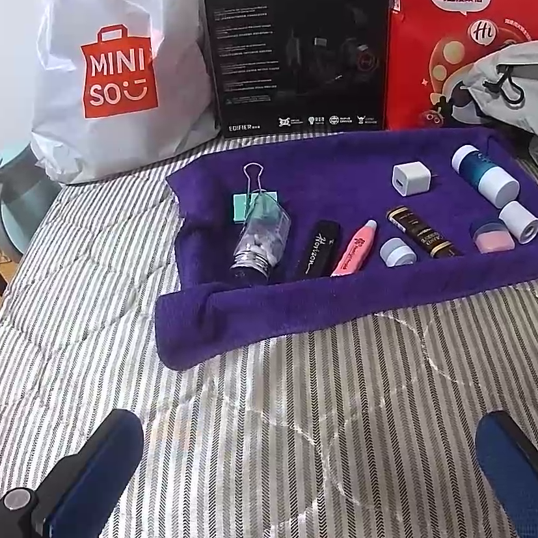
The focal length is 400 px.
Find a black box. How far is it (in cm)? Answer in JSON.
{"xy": [300, 49], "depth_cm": 40.1}
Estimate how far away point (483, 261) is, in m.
0.281
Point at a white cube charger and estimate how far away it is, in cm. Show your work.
Location: (411, 177)
Endpoints: (391, 182), (431, 176)
Apparent size = √((431 − 391)² + (182 − 176)²) = 40 px
Physical size ≈ 4.0 cm
Depth = focal length × physical size ÷ apparent size = 400 × 4.0 ÷ 40 = 40.0 cm
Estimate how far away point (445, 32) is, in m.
0.366
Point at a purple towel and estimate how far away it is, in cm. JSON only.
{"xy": [316, 172], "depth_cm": 41.0}
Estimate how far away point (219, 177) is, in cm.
39.0
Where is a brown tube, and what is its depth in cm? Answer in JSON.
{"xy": [423, 231], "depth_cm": 33.4}
